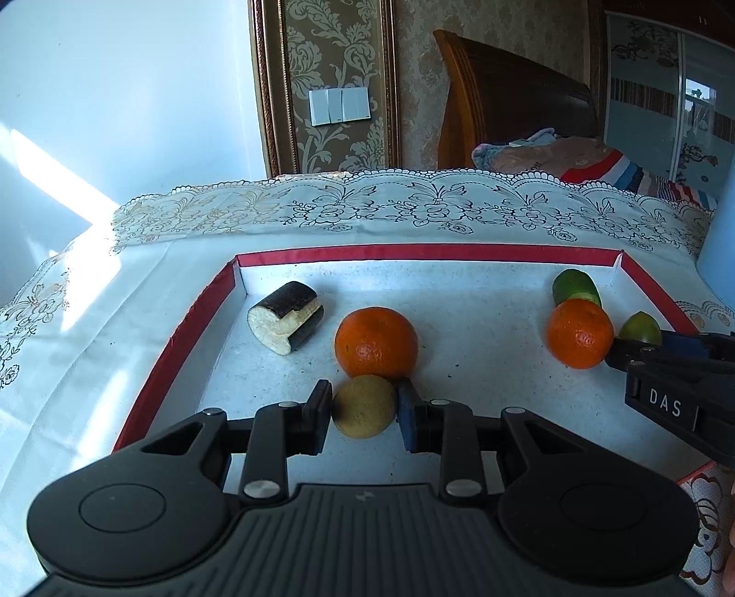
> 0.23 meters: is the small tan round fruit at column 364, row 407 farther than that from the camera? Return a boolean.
false
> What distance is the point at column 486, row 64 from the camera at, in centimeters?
The depth is 94.1 centimeters.
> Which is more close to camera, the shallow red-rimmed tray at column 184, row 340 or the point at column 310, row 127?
The closer one is the shallow red-rimmed tray at column 184, row 340.
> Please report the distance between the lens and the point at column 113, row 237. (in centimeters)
39.4 centimeters or so.
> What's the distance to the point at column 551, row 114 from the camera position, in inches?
51.7 inches, roughly.
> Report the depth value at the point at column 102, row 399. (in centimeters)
The camera is 17.0 centimeters from the point at column 102, row 399.
